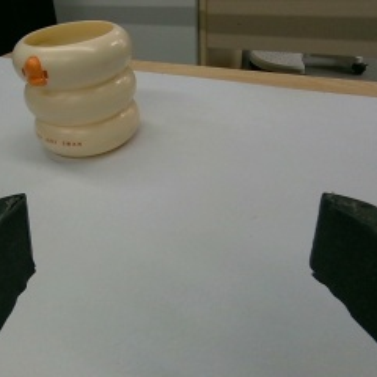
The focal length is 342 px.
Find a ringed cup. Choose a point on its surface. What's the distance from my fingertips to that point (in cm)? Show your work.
Where the fingertips would meet: at (168, 214), depth ≈ 11.2 cm
Ringed cup: at (77, 84), depth ≈ 26.8 cm
Forward = object depth - fingertip depth = 26.8 - 11.2 = 15.6 cm
Right of the fingertips ≈ -5.9 cm
Down from the fingertips ≈ -9.1 cm
Total distance = sqrt(forward^2 + right^2 + down^2) = sqrt(15.6^2 + (-5.9)^2 + (-9.1)^2) = 19.0 cm
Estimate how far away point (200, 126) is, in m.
0.342
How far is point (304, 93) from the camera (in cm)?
37.7
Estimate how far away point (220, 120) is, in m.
0.347
